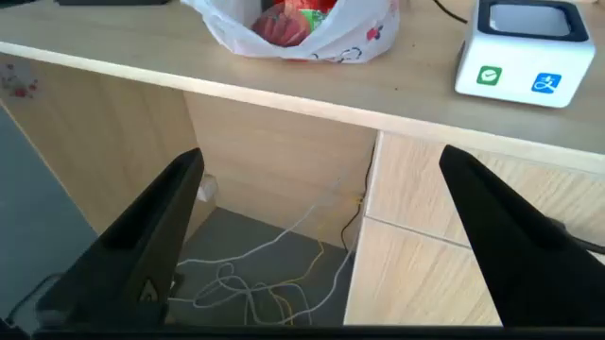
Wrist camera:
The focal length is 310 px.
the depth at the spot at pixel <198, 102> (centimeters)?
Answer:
Depth: 105.5 cm.
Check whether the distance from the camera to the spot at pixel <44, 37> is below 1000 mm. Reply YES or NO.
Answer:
YES.
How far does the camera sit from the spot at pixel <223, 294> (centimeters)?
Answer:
The camera is 114.9 cm from the spot at pixel <223, 294>.
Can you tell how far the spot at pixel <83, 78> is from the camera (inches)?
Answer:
It's roughly 30.3 in from the lens.
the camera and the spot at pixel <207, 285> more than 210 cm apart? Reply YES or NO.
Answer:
NO.
